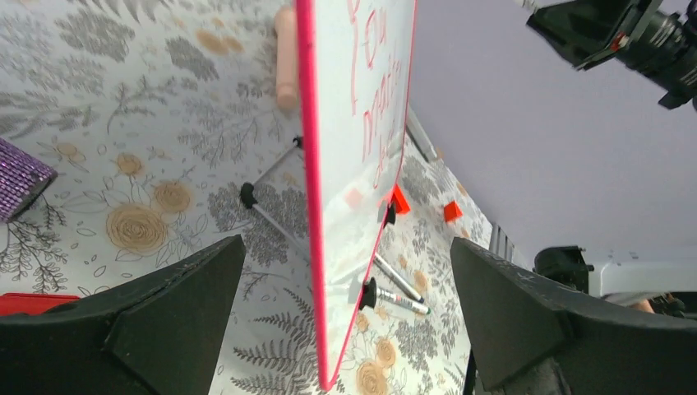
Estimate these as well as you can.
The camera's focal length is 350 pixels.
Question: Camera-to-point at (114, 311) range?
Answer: About 71 mm.

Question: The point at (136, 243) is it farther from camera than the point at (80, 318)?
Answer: Yes.

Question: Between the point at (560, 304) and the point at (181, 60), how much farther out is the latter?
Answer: About 301 mm.

